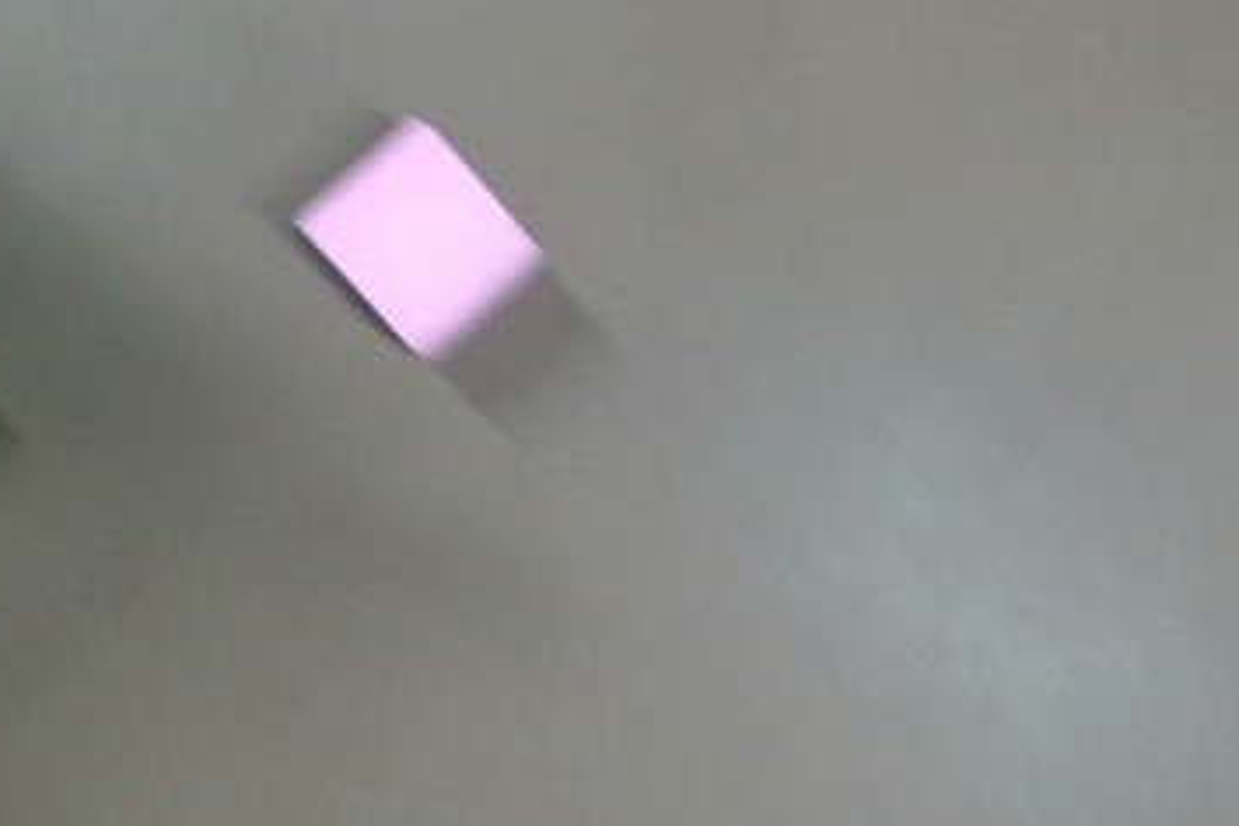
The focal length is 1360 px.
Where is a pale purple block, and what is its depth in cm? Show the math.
Position in the image: (432, 250)
Opposite edges: (355, 165), (488, 313)
Apparent size = sqrt((488 - 355)^2 + (313 - 165)^2) = 199 px
Physical size: about 7.2 cm
Depth = focal length * physical size / apparent size = 1360 * 7.2 / 199 = 49.2 cm
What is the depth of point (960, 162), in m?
0.593
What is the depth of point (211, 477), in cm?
53.9
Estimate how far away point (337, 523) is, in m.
0.546
